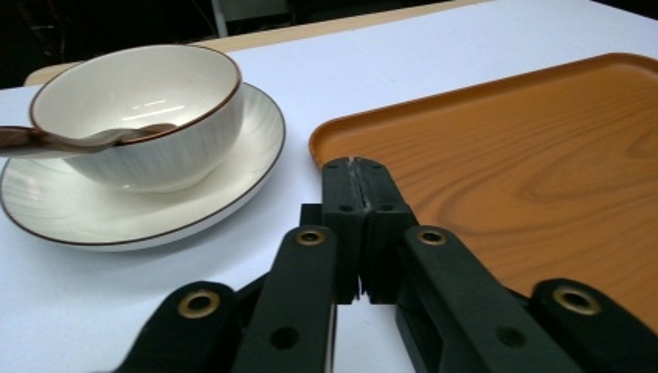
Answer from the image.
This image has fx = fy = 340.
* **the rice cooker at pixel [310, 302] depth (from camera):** Not in frame.
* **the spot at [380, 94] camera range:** 32.6 cm.
